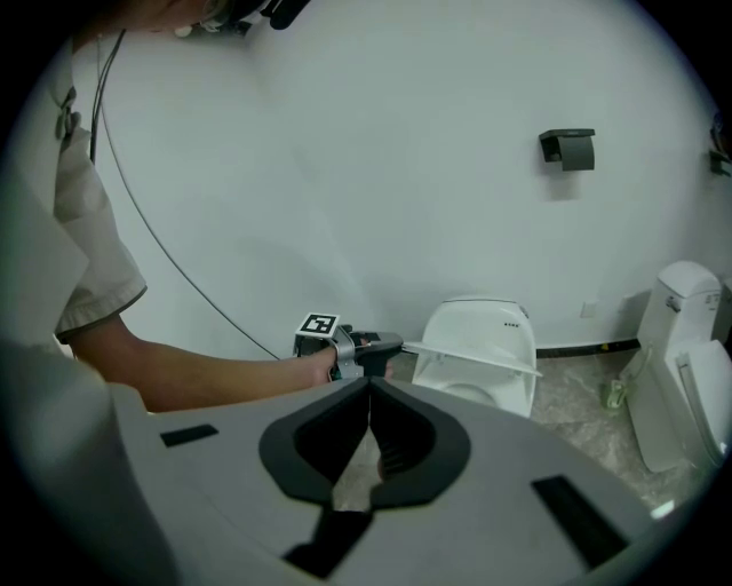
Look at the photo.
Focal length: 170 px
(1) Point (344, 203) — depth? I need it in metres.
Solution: around 0.806 metres
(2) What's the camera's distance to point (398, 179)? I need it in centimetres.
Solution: around 63.6 centimetres
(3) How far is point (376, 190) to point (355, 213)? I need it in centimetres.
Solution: around 16.3 centimetres
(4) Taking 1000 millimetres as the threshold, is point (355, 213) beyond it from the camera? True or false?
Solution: false
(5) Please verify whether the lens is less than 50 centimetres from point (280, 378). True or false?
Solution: true
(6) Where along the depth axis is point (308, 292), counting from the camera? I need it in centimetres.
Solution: around 77.1 centimetres
